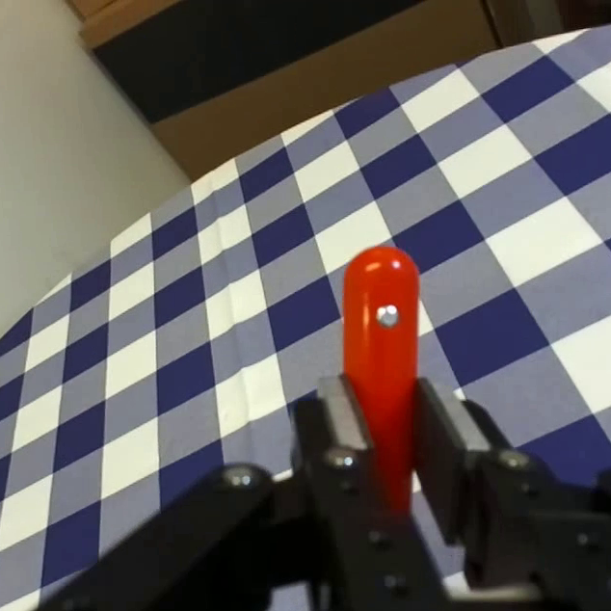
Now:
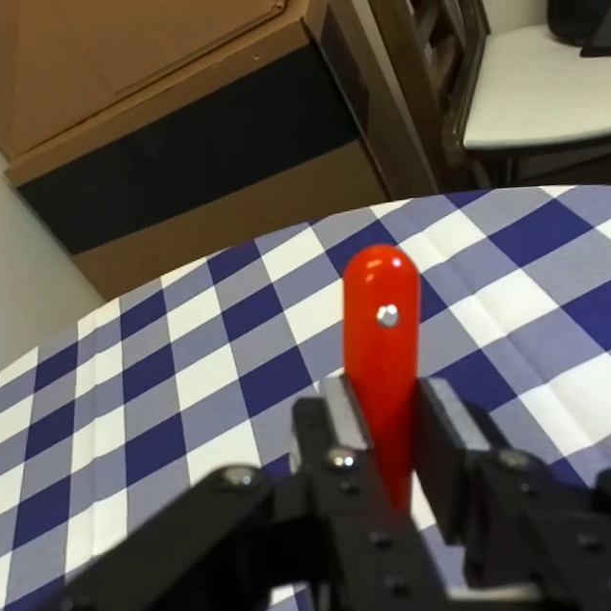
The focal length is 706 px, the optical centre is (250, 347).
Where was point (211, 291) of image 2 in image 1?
[343, 146]
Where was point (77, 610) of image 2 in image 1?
on the gripper
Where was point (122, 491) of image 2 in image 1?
[272, 357]
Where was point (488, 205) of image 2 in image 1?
out of view
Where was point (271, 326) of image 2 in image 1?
[423, 180]
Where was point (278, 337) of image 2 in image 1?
[433, 192]
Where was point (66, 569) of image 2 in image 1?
[221, 433]
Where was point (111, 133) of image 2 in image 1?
out of view
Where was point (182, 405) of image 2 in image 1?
[327, 267]
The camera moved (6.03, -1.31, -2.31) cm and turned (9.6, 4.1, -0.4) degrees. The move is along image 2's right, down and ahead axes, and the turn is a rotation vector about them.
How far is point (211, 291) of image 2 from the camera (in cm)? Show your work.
In image 1: (343, 146)
Lens distortion: small
Without the rotation = (343, 146) rotated by (-9.6, -4.1, 0.4) degrees = (291, 271)
Disparity in x = 291 − 211 = 80 px
Pixels from centre = 291 − 250 = 41 px
Depth = (focal length × move right − pixels from centre × move ahead) ÷ disparity = (706 × 6.03 − 41 × (-2.31)) ÷ 80 = (4257.18 − (-94.71)) ÷ 80 = 4351.89 ÷ 80 = 54.4 cm
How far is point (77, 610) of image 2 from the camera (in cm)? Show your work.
In image 1: it moves with the camera, so can't triangulate
Estimated depth ≈ 8.8 cm
